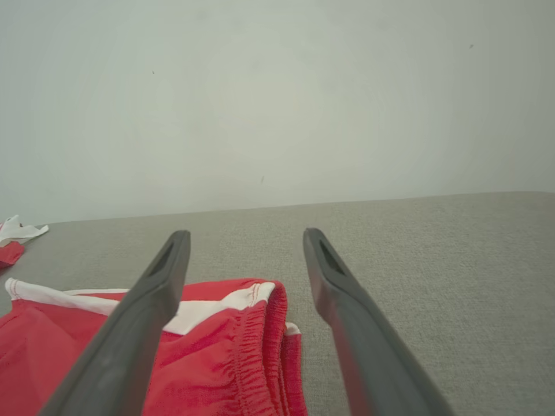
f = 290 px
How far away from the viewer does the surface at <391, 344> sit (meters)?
0.065 m.
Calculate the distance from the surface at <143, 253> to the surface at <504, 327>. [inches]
15.4 in.
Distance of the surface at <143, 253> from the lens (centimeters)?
37.0 cm.
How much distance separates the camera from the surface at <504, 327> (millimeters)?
216 mm.
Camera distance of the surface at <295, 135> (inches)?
23.1 in.
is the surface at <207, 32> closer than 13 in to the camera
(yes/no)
No.
